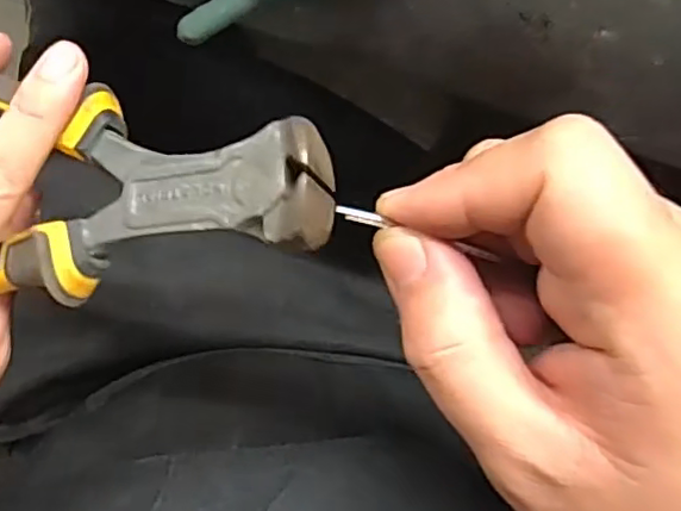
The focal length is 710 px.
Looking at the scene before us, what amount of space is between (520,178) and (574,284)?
26mm

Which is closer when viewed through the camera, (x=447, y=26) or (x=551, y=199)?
(x=551, y=199)

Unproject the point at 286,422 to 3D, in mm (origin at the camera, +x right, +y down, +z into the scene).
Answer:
(-26, 72, 326)

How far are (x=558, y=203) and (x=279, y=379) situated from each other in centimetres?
21.9

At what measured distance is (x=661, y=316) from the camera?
159 millimetres

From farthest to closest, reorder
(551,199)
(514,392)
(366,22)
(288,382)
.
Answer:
(288,382) → (366,22) → (514,392) → (551,199)

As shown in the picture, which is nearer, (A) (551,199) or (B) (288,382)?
(A) (551,199)

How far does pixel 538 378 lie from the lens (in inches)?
7.66

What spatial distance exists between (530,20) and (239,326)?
0.701 feet

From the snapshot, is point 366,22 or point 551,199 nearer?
point 551,199

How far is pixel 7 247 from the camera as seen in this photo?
0.749 ft

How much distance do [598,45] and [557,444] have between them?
0.528 feet

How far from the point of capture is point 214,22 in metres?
0.252

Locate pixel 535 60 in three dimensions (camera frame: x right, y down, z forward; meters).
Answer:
(0.072, -0.075, 0.273)

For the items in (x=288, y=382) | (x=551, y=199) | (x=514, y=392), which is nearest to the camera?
(x=551, y=199)

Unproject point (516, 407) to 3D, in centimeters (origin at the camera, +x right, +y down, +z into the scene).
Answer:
(4.0, 3.4, 18.1)

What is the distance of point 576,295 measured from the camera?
0.550 ft

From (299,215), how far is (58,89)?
0.092 metres

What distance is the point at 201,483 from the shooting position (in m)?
0.275

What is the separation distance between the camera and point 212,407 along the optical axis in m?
0.346

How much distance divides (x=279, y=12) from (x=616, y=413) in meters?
0.178

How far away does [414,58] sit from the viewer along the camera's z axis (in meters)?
0.274

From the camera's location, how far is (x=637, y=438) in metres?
0.169
